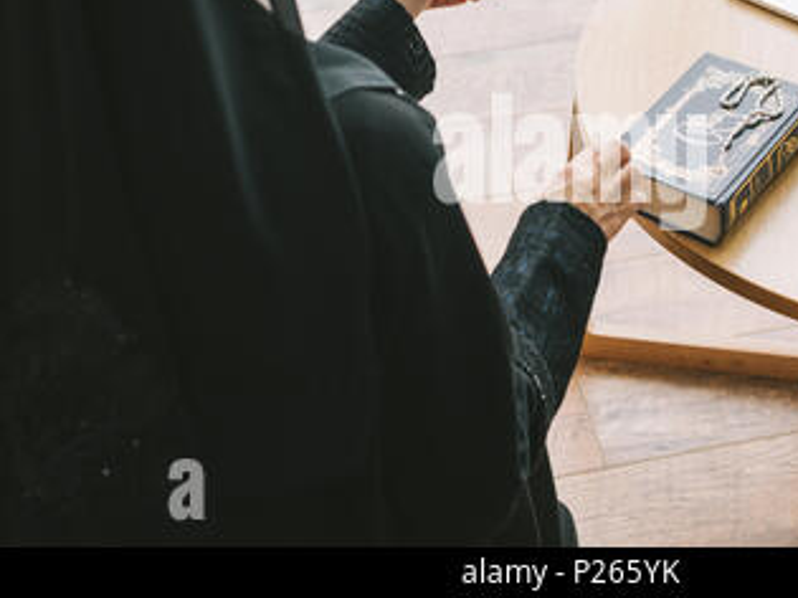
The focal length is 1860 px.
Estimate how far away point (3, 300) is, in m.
1.214
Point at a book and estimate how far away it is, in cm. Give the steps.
Pixel: (718, 145)
Opposite edges: (642, 211), (796, 84)
Size in the image = sqrt((796 - 642)^2 + (211 - 84)^2) = 200 px
Physical size ≈ 17.7 cm
Depth = focal length * physical size / size in the image = 1860 * 17.7 / 200 = 164.6 cm
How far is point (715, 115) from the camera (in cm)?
167.9
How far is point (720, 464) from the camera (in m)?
2.158
